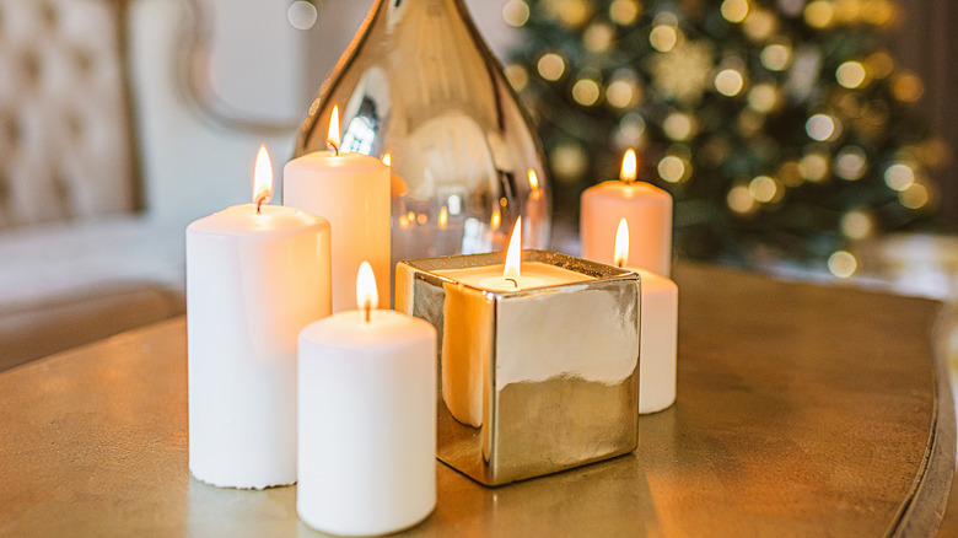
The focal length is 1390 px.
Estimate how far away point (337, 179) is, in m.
0.766
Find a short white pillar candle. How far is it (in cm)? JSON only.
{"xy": [654, 332], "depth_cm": 81.8}
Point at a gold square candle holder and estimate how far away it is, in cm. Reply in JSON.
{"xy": [528, 361], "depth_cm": 68.8}
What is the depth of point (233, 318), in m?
0.680
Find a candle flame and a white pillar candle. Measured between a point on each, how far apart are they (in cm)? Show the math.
Candle flame: at (514, 253), depth ≈ 73.3 cm
White pillar candle: at (251, 338), depth ≈ 68.3 cm
Gap across the image ≈ 13.7 cm
Depth gap = 73.3 - 68.3 = 5.0 cm
Straight-line distance = √(gap across the image² + depth gap²) = √(13.7² + 5.0²) = 14.6 cm
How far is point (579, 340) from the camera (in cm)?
70.6
